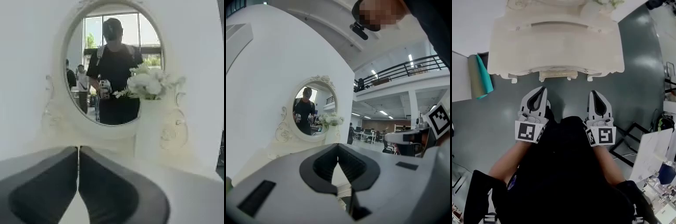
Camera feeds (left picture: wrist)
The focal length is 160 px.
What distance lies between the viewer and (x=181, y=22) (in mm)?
566

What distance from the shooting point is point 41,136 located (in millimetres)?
726

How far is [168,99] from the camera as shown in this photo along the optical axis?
614mm

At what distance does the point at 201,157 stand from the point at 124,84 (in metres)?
0.452

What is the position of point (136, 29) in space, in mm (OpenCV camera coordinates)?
(115, -333, 594)

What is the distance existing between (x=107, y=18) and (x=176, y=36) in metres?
0.300

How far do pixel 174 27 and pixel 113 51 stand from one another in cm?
27.5

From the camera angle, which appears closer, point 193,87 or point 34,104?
point 193,87

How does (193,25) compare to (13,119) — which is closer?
(193,25)

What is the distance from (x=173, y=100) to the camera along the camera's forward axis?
618mm

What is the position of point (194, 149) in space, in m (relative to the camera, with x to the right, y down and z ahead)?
(0.341, 0.164, 0.654)

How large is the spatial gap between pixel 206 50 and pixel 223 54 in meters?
0.080

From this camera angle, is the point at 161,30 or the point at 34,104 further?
the point at 34,104

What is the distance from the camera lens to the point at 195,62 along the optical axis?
59.3cm

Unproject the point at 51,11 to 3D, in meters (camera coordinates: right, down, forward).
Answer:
(-0.282, -0.476, 0.610)

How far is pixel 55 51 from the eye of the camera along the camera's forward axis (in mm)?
639

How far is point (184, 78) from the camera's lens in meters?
0.607

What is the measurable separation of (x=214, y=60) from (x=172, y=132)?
1.101 feet

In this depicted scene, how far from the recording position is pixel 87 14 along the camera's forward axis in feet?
1.979

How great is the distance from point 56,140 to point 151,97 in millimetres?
466

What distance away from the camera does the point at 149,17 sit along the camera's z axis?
1.859ft
